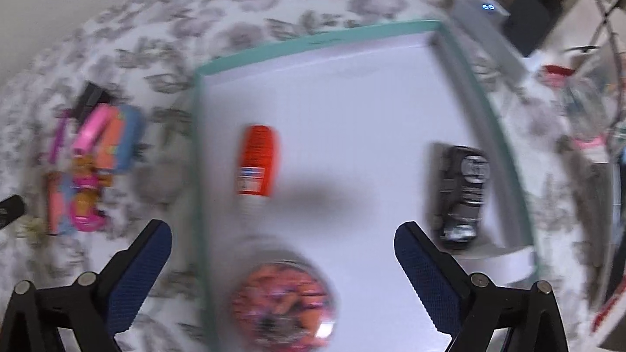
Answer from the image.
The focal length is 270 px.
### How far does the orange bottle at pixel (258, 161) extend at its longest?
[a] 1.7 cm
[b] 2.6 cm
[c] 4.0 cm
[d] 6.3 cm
[d]

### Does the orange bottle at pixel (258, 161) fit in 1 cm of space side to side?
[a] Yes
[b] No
[b]

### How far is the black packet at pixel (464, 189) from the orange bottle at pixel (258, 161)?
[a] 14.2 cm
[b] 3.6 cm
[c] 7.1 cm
[a]

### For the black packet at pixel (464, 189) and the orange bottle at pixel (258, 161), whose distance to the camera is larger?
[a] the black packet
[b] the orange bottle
[b]

